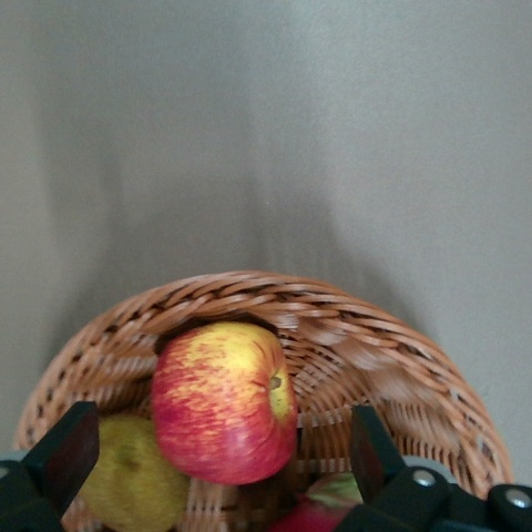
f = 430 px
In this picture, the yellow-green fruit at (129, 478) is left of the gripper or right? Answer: For the yellow-green fruit at (129, 478), it's left.
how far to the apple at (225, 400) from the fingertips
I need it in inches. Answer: It's 0.5 in.
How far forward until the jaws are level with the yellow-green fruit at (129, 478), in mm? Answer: Something like 32 mm.
